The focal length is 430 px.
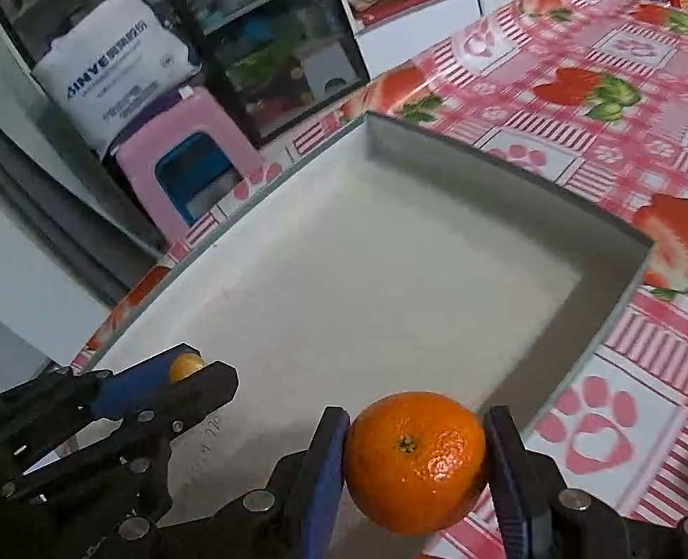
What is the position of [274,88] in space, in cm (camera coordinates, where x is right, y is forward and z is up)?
(-26.0, 137.8, 66.5)

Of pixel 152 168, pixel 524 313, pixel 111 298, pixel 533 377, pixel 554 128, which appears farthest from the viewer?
pixel 111 298

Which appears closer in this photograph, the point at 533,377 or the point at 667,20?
the point at 533,377

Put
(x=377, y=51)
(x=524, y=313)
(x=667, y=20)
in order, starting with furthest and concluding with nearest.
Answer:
(x=377, y=51) → (x=667, y=20) → (x=524, y=313)

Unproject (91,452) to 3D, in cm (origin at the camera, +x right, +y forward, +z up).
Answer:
(-8.6, 11.5, -5.4)

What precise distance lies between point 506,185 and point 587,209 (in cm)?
5.1

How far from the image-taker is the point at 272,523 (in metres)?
0.072

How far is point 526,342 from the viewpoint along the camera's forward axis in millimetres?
186

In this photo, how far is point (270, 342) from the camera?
0.788 feet

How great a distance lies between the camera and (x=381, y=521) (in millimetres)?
95

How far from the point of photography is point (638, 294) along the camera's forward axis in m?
0.179

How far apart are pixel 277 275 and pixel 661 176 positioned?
0.259 metres

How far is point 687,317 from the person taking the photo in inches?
6.30

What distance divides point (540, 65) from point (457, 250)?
9.39 inches

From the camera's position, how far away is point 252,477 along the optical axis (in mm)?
193

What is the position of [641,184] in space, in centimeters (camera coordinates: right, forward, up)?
(18.3, 21.6, 6.5)

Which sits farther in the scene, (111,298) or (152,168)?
(111,298)

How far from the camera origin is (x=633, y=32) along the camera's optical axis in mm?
333

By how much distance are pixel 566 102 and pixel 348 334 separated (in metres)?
0.251

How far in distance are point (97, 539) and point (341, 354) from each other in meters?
0.153

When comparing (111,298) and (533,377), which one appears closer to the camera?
(533,377)

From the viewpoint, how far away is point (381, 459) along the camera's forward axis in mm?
96

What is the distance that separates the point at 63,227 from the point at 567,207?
43.12 inches
